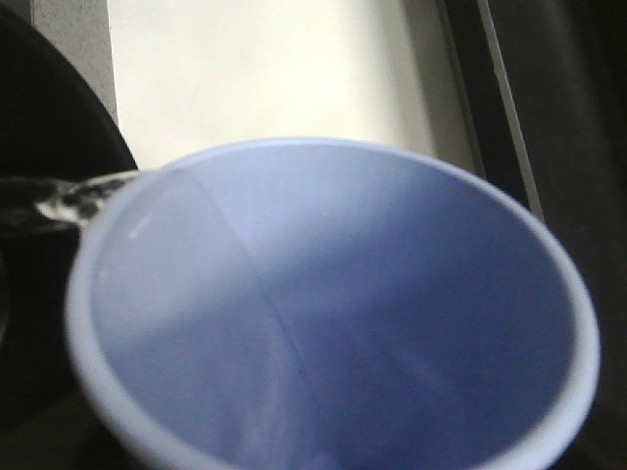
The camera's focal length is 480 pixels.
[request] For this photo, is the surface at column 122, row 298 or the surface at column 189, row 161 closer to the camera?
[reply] surface at column 122, row 298
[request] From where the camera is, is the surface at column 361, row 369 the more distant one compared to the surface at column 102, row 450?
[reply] Yes.
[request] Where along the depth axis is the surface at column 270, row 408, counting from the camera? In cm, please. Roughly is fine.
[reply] 12
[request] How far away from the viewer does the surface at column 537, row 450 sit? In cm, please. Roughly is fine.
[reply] 6
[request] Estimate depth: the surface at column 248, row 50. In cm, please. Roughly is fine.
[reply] 46
